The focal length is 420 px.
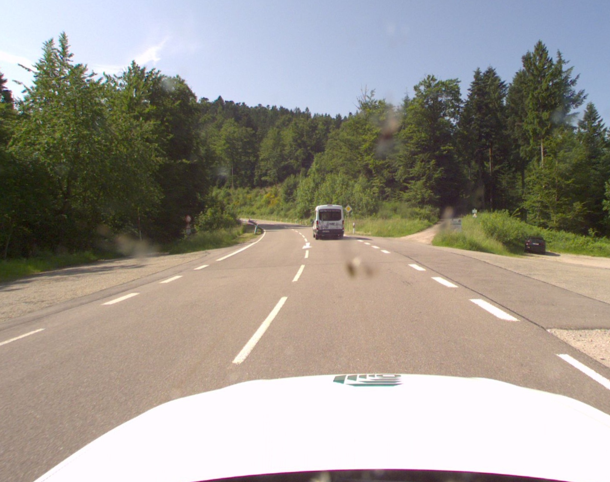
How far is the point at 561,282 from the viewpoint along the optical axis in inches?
389

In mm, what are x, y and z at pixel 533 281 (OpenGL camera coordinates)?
(5742, -1004, -9763)

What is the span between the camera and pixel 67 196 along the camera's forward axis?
3136 cm

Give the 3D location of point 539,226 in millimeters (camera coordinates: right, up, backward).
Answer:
(29074, 1695, -47651)

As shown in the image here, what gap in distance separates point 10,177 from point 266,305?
26089 mm

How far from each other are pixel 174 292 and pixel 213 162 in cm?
7456

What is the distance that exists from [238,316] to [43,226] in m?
30.3

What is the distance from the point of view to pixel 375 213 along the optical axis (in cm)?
5505

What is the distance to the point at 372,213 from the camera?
5366 centimetres

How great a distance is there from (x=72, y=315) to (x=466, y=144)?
2710 inches

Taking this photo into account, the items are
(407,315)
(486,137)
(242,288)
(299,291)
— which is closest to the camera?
(407,315)

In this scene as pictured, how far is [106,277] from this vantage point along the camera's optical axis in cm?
1522

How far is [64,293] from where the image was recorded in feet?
39.5

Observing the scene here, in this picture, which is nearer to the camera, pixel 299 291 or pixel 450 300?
pixel 450 300

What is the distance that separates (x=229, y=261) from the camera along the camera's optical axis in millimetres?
17321

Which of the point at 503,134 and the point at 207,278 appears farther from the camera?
the point at 503,134

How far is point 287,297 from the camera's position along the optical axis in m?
8.38

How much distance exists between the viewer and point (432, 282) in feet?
30.7

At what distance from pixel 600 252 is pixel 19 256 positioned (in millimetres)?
47879

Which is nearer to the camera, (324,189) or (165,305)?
(165,305)

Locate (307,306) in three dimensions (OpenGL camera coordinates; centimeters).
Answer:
(10, -112, -744)

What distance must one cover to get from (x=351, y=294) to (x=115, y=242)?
111ft

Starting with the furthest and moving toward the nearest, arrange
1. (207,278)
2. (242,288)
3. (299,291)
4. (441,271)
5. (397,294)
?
(207,278)
(441,271)
(242,288)
(299,291)
(397,294)
